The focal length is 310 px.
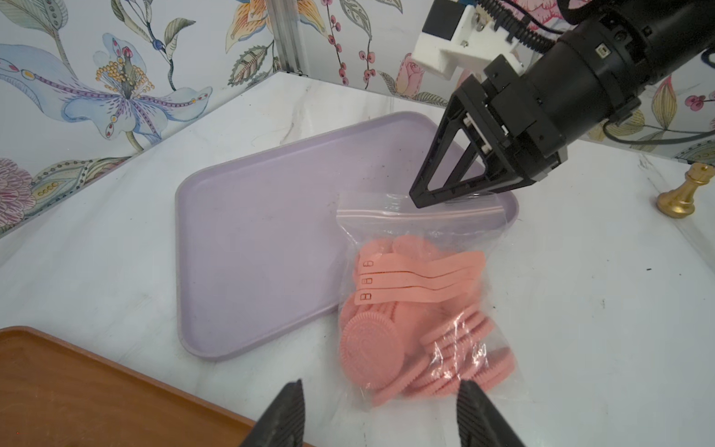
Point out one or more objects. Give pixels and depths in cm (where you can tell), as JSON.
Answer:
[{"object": "clear ziploc bag", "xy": [422, 320]}, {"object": "gold pawn", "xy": [682, 193], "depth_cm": 26.3}, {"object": "lilac tray", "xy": [256, 243], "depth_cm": 29.4}]

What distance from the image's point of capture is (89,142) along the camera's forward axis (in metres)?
0.411

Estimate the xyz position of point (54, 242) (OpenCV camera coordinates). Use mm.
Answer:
(-291, 18, 324)

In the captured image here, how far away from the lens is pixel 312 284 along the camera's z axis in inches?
10.17

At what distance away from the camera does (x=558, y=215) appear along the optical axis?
28.6 cm

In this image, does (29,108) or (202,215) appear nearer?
(202,215)

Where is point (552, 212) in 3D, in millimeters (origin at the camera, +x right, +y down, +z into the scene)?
(194, -10, 290)

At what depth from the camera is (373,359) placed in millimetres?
176

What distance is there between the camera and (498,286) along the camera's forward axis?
243mm

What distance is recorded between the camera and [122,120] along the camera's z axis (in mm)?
434

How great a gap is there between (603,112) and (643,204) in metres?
0.189

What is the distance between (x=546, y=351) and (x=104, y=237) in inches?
15.87

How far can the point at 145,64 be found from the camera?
43.8cm

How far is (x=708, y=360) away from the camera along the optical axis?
0.190 m

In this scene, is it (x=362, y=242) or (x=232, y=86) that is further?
(x=232, y=86)

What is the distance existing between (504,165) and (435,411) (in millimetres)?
150

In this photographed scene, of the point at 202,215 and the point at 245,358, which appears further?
the point at 202,215

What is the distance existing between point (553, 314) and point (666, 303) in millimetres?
90
